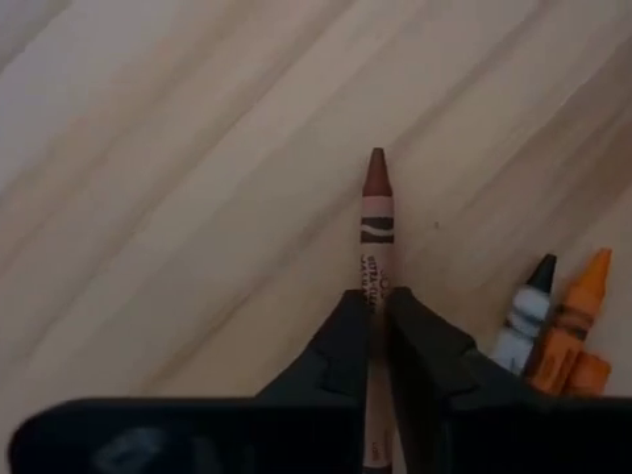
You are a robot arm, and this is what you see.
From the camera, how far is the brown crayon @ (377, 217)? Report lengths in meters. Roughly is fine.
0.10 m
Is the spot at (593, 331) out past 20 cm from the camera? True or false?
false
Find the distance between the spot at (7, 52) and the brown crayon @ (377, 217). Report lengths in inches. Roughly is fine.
4 in
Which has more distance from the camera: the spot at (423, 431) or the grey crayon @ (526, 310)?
the grey crayon @ (526, 310)
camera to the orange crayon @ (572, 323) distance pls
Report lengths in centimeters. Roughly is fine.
9 cm
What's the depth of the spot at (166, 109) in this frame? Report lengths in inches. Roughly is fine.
4 in
